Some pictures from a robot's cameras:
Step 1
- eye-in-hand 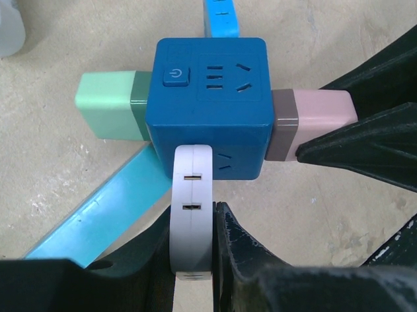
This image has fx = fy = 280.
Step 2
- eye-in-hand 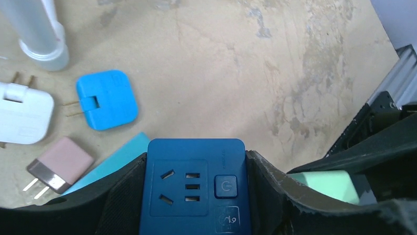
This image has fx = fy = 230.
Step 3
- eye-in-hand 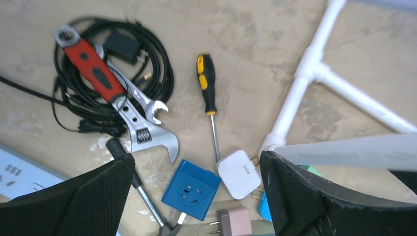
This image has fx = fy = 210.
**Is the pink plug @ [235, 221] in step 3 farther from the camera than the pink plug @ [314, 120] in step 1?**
yep

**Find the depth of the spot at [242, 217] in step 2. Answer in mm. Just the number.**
115

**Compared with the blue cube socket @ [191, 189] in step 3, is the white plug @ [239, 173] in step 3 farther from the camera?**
yep

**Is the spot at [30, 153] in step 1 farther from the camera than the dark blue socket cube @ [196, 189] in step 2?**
yep

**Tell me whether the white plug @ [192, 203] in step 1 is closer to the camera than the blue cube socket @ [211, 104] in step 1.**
yep

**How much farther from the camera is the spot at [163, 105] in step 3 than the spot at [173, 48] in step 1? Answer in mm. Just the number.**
168

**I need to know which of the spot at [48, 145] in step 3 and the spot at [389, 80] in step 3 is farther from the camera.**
spot at [389, 80] in step 3

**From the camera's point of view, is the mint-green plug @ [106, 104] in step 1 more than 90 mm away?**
yep

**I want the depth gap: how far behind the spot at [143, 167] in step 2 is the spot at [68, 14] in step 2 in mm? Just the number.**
140

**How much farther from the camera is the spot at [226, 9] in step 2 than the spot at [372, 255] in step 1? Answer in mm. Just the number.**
64

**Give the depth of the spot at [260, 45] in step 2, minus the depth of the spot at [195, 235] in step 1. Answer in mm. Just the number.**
272

